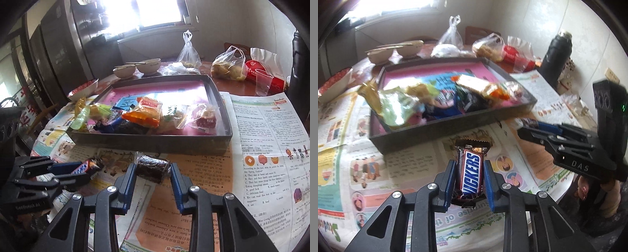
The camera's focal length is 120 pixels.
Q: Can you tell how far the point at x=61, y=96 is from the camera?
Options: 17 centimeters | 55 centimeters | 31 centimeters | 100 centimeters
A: 100 centimeters
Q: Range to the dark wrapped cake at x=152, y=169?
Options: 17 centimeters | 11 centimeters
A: 11 centimeters
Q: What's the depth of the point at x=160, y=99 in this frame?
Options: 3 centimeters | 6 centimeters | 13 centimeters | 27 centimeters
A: 27 centimeters
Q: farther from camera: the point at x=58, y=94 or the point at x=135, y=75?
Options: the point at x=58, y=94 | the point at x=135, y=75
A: the point at x=58, y=94
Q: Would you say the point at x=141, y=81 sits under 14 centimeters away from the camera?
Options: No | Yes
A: No
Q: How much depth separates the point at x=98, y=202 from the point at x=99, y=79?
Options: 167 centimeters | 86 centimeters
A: 86 centimeters
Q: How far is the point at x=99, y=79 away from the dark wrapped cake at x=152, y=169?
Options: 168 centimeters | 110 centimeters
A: 110 centimeters
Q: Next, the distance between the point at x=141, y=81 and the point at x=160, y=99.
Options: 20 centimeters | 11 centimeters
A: 11 centimeters
